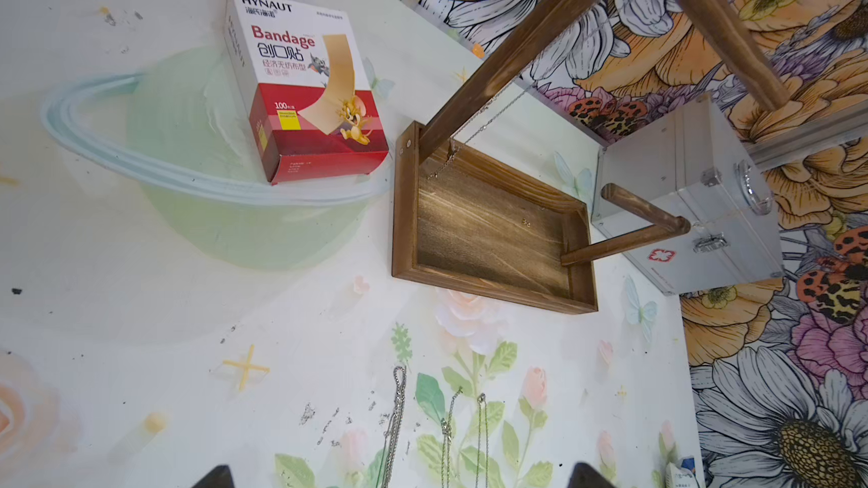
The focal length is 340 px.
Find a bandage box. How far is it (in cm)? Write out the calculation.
Position in the image: (296, 59)
Endpoints: (244, 102), (363, 66)
Apparent size = √((363 - 244)² + (102 - 66)²) = 124 px
Actual size ≈ 11.1 cm
Distance from the camera = focal length × actual size / apparent size = 340 × 11.1 / 124 = 30.4 cm
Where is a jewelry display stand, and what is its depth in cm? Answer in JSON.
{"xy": [492, 234], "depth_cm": 43.0}
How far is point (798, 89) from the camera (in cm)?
55.2
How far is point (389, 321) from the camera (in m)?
0.334
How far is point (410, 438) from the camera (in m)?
0.322
